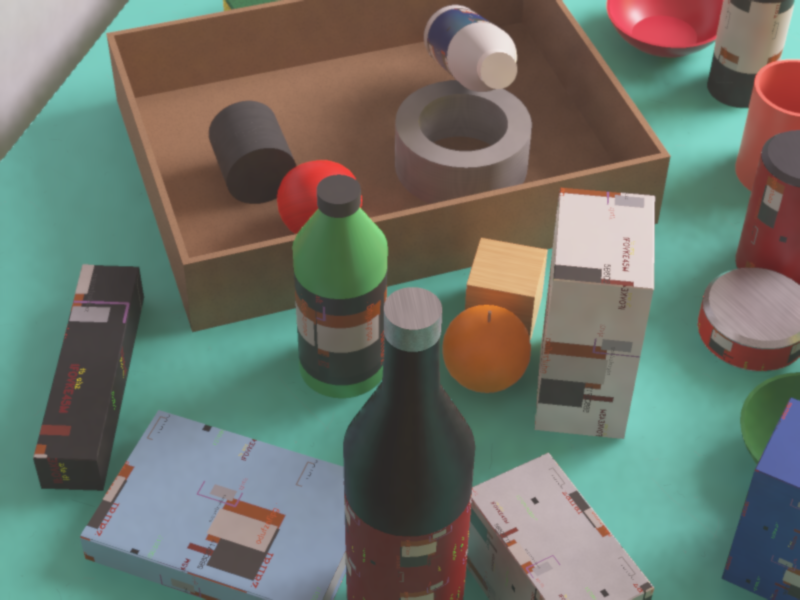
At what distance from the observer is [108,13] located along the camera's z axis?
60.85 inches

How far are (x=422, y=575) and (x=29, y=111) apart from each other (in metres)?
0.75

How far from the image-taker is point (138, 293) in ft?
3.81

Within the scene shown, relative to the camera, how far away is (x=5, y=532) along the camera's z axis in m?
1.03

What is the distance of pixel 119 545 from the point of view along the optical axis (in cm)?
99.4

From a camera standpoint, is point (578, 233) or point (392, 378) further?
point (578, 233)

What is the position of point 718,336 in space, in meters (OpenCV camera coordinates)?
(0.242, 0.028, 1.132)

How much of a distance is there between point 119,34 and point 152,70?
0.168 ft

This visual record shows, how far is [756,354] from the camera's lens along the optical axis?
3.684 ft

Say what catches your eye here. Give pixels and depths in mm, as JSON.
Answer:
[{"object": "bottle", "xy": [471, 49], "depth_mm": 1219}]

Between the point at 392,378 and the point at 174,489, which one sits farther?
the point at 174,489

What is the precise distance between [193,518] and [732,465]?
0.39m

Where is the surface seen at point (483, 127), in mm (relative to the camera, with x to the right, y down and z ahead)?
(73, -151, 1309)

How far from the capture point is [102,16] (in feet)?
5.03

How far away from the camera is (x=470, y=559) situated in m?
1.00

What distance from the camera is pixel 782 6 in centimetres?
128.2

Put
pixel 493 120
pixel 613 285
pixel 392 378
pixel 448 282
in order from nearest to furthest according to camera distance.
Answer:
pixel 392 378 → pixel 613 285 → pixel 448 282 → pixel 493 120

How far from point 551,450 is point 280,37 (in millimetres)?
495
